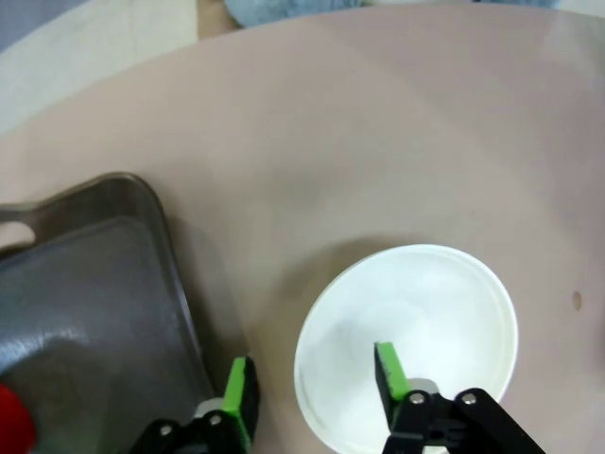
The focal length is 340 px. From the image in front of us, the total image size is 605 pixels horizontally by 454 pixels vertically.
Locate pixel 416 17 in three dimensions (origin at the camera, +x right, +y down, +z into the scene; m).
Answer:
(0.087, -0.156, 0.202)

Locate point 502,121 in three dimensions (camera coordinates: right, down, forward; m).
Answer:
(0.154, -0.084, 0.213)

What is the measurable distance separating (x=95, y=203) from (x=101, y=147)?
3.4 cm

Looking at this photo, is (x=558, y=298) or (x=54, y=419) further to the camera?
(x=558, y=298)

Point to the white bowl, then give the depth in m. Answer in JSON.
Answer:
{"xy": [425, 313], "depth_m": 0.171}

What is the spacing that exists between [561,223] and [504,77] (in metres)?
0.13

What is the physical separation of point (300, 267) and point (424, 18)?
19.8 cm

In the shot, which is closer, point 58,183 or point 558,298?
point 58,183

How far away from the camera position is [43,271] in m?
0.17

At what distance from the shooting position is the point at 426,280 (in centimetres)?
16.9

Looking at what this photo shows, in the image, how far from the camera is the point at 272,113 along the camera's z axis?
0.619 feet

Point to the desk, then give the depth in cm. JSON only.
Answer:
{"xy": [378, 142], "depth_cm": 19.9}

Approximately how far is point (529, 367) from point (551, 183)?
152 millimetres

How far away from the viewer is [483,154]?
8.32 inches

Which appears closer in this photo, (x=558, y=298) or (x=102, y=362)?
(x=102, y=362)

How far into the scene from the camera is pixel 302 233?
7.64 inches

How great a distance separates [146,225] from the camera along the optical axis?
0.18 meters

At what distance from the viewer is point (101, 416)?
16.8 centimetres

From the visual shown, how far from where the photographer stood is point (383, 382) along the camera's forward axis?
111 mm
